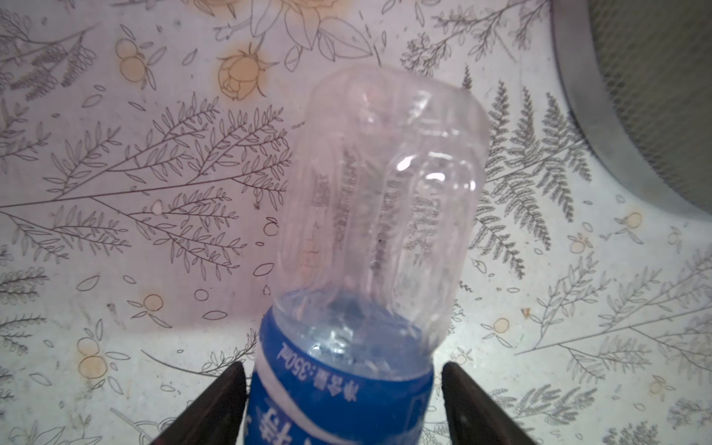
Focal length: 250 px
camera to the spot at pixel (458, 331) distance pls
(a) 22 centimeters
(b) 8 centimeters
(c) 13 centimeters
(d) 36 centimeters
(c) 13 centimeters
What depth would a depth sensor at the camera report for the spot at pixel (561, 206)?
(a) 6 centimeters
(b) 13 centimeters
(b) 13 centimeters
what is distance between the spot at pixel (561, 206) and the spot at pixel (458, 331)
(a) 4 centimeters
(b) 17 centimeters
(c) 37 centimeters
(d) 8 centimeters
(d) 8 centimeters
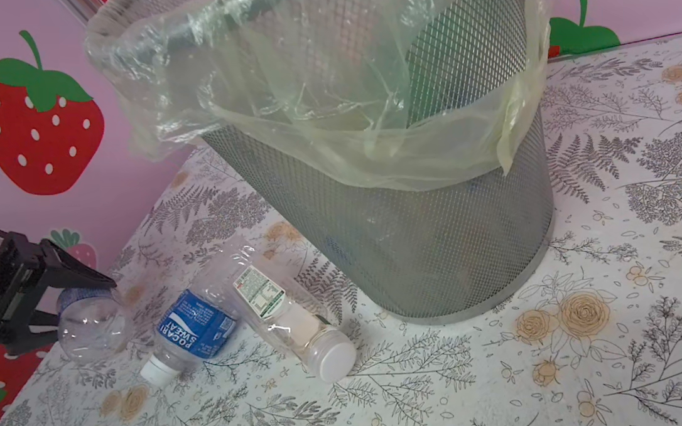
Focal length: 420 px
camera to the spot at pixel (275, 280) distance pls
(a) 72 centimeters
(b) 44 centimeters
(b) 44 centimeters
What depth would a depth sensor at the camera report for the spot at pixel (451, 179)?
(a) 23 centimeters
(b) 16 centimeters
(a) 23 centimeters
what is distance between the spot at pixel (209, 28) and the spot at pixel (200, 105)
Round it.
3 centimeters
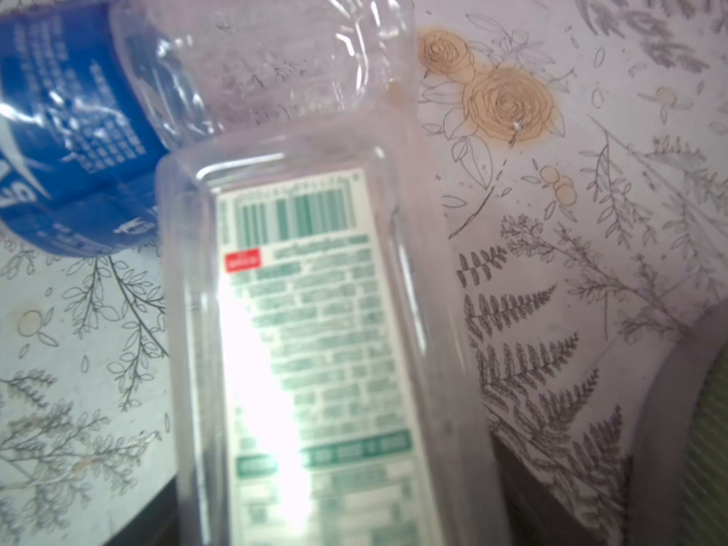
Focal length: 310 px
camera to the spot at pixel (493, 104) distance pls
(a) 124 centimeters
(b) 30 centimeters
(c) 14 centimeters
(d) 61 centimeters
(c) 14 centimeters
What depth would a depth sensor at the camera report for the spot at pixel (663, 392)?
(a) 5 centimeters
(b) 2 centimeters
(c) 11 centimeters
(c) 11 centimeters
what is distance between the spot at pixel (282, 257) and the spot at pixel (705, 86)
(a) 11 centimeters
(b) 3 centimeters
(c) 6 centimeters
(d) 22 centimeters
(d) 22 centimeters
